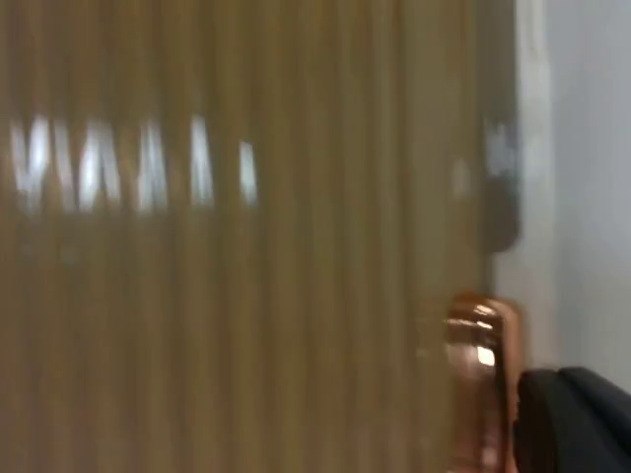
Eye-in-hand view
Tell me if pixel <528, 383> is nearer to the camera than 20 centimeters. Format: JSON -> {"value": true}
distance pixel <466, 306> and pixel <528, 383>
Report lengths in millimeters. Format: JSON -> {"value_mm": 28}
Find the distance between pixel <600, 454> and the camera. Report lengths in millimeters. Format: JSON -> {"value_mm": 85}
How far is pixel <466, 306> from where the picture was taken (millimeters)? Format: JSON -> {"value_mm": 138}
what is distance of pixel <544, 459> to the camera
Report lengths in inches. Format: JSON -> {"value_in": 4.0}
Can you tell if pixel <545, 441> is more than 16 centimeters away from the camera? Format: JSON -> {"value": false}
